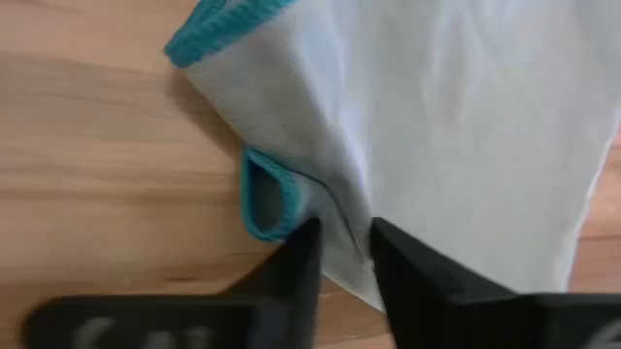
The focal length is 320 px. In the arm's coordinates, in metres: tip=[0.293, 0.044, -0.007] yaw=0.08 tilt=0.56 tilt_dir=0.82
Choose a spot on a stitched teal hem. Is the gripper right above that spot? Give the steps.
Stitched teal hem: at (287, 200)
Going straight down, the gripper lands at: (338, 231)
Gap right in the picture ≈ -0.022 m
Gap up in the picture ≈ 0.012 m
Picture right, in the arm's axes = (cos(yaw), sin(yaw)) = (cos(0.08), sin(0.08)) = (0.997, 0.080)
Picture up, in the arm's axes = (-sin(yaw), cos(yaw)) = (-0.080, 0.997)
Move = gap right · picture right + gap up · picture up = -0.022 · (0.997, 0.080) + 0.012 · (-0.080, 0.997) = (-0.023, 0.010) m
Target = tip + move = (0.293, 0.044) + (-0.023, 0.010) = (0.270, 0.054) m
Length of the move = √((-0.023)² + 0.010²) = 0.025 m
Lined up (within 0.02 m)? 0.025 ≥ 0.02, so no
